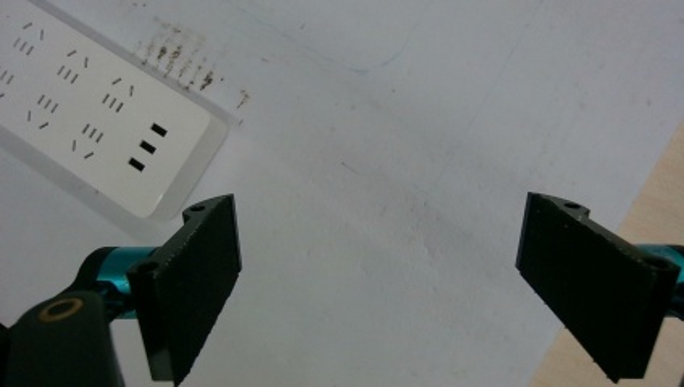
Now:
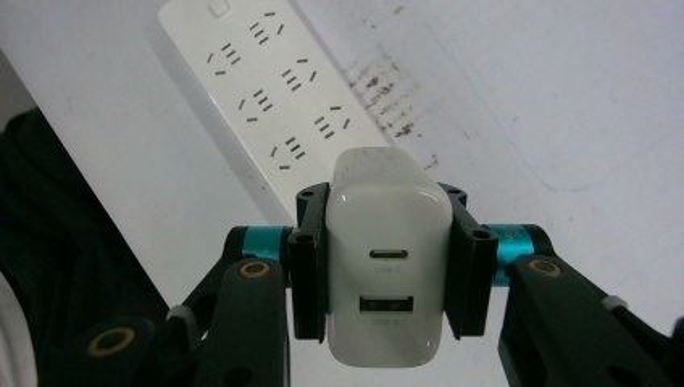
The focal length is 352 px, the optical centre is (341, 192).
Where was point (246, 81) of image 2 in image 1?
[26, 93]
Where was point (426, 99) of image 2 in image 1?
[215, 45]
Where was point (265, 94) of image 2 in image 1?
[47, 97]
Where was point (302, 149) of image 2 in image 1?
[99, 131]
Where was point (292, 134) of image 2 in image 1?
[85, 122]
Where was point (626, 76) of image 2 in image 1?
out of view
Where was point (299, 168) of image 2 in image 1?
[102, 150]
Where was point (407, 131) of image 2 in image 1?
[209, 81]
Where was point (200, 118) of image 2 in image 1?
[15, 153]
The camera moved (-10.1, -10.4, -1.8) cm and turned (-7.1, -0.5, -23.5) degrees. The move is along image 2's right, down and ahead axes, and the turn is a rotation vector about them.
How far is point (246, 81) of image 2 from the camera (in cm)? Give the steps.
Same point in image 1: (26, 93)
Lens distortion: small
Corrected for the turn = (26, 93) rotated by (7.1, 0.5, 23.5) degrees = (89, -81)
Disparity in y = -81 - 81 = -162 px
Pixels from centre = -81 - 192 = -273 px
Depth = (focal length × move down - pixels from centre × move ahead) / disparity = (352 × (-10.4) - (-273) × (-1.8)) / (-162) = (-3660.8 - 491.4) / (-162) = -4152.2 / (-162) = 25.6 cm
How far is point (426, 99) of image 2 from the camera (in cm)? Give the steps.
Same point in image 1: (215, 45)
Lens distortion: small
Corrected for the turn = (215, 45) rotated by (7.1, 0.5, 23.5) degrees = (292, -49)
Disparity in y = -49 - 99 = -148 px
Pixels from centre = -49 - 192 = -241 px
Depth = (focal length × move down - pixels from centre × move ahead) / disparity = (352 × (-10.4) - (-241) × (-1.8)) / (-148) = (-3660.8 - 433.8) / (-148) = -4094.6 / (-148) = 27.7 cm
